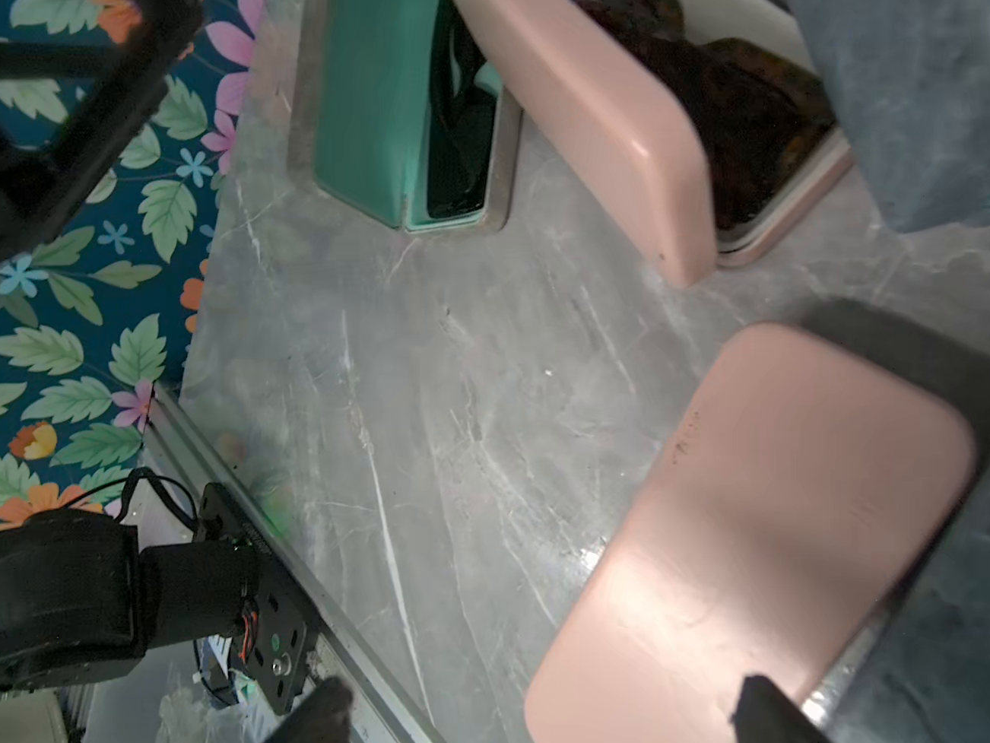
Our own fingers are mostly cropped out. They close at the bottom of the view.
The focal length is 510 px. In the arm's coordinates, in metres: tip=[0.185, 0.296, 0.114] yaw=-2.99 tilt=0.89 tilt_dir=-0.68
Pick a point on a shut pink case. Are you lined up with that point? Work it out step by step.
Shut pink case: pixel (747, 584)
Spot straight below the gripper: (683, 631)
Error right in the picture ≈ 0.018 m
Error up in the picture ≈ 0.014 m
Picture right, in the arm's axes = (cos(yaw), sin(yaw)) = (cos(-2.99), sin(-2.99)) = (-0.989, -0.151)
Picture up, in the arm's axes = (-sin(yaw), cos(yaw)) = (0.151, -0.989)
Move = error right * picture right + error up * picture up = 0.018 * (-0.989, -0.151) + 0.014 * (0.151, -0.989) = (-0.016, -0.017) m
Target = tip + move = (0.185, 0.296) + (-0.016, -0.017) = (0.169, 0.279) m
Length of the move = sqrt((-0.016)^2 + (-0.017)^2) = 0.023 m
Lined up (within 0.02 m)? 0.023 >= 0.02, so no
